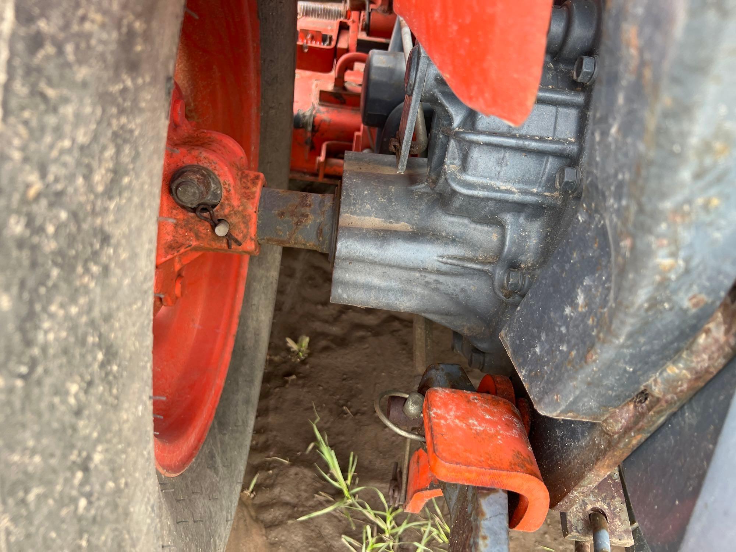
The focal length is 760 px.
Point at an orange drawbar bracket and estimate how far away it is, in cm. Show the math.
Position in the image: (477, 451)
Endpoints: (424, 408), (547, 508)
Span in the image = sqrt((547 - 424)^2 + (508 - 408)^2) = 159 px
Real span: about 12.0 cm
Depth = focal length * real span / span in the image = 760 * 12.0 / 159 = 57.4 cm
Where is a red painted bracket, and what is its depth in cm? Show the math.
Position in the image: (187, 223)
Endpoints: (171, 304), (213, 132)
Span in the image = sqrt((213 - 171)^2 + (304 - 132)^2) = 177 px
Real span: about 15.7 cm
Depth = focal length * real span / span in the image = 760 * 15.7 / 177 = 67.4 cm
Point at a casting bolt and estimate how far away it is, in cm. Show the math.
Position in the image: (195, 187)
Endpoints: (170, 182), (221, 192)
Span in the image = sqrt((221 - 170)^2 + (192 - 182)^2) = 52 px
Real span: about 4.4 cm
Depth = focal length * real span / span in the image = 760 * 4.4 / 52 = 64.3 cm
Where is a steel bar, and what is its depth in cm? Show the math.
Position in the image: (296, 219)
Endpoints: (258, 212), (334, 226)
Span in the image = sqrt((334 - 258)^2 + (226 - 212)^2) = 77 px
Real span: about 7.1 cm
Depth = focal length * real span / span in the image = 760 * 7.1 / 77 = 70.1 cm
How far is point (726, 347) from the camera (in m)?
0.428
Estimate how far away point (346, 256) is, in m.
0.660
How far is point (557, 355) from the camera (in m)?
0.487
